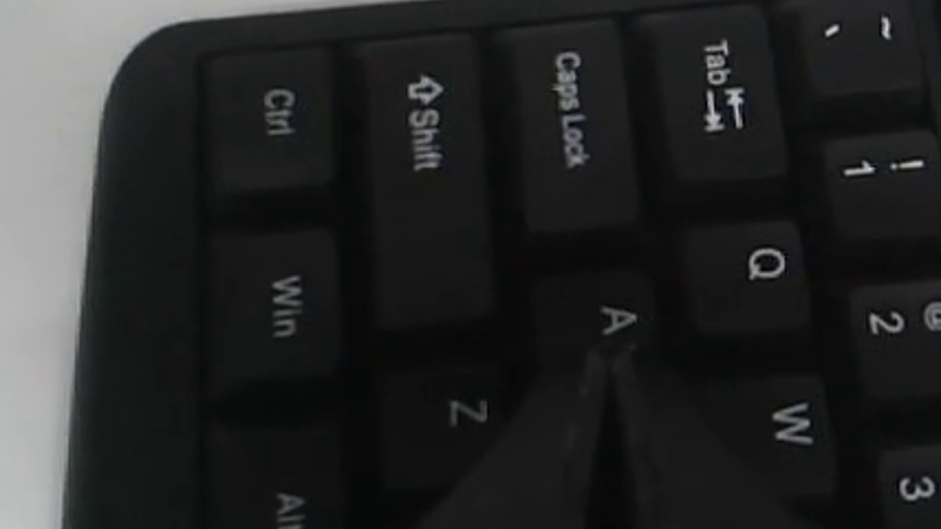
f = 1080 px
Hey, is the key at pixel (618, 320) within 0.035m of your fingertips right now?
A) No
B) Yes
B
